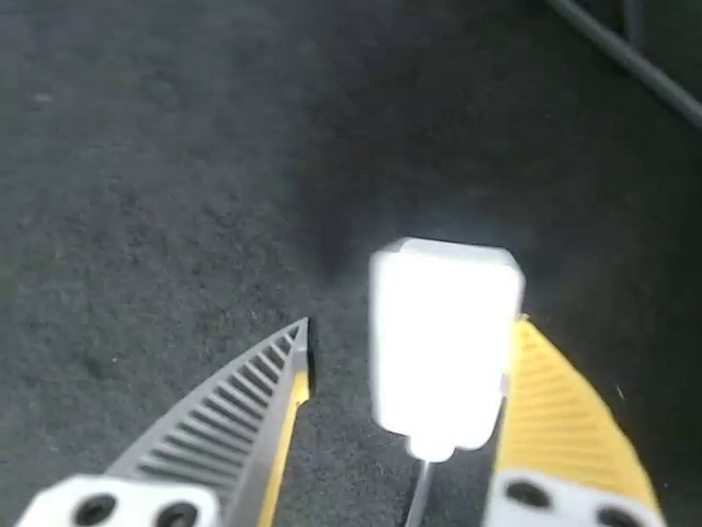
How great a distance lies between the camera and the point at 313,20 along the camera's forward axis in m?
0.115

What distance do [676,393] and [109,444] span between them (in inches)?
6.74

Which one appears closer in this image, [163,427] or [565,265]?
[163,427]

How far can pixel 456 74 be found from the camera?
118mm

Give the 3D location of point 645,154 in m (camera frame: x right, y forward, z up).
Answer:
(0.075, 0.122, 0.025)

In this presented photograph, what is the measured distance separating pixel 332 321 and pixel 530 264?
0.055 meters

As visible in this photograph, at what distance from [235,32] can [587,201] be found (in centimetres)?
9.6

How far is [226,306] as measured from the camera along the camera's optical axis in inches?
5.53

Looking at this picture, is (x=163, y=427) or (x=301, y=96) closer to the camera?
(x=163, y=427)

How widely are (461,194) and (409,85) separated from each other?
0.030 m

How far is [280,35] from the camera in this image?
117 mm

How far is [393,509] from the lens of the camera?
0.526 feet

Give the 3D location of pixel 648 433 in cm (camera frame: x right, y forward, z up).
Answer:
(9.1, 14.7, -5.2)

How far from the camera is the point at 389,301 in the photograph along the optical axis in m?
0.111

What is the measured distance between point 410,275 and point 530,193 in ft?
0.141

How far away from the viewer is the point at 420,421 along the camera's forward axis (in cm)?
11.8

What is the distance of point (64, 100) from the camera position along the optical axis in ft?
0.407

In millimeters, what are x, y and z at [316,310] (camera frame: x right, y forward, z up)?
(-6, 139, -15)

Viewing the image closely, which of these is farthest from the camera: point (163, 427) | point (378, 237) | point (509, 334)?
point (378, 237)

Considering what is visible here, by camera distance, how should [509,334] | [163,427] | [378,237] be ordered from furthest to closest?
[378,237]
[509,334]
[163,427]

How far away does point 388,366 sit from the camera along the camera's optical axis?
0.380 feet

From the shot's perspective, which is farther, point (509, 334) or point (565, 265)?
point (565, 265)
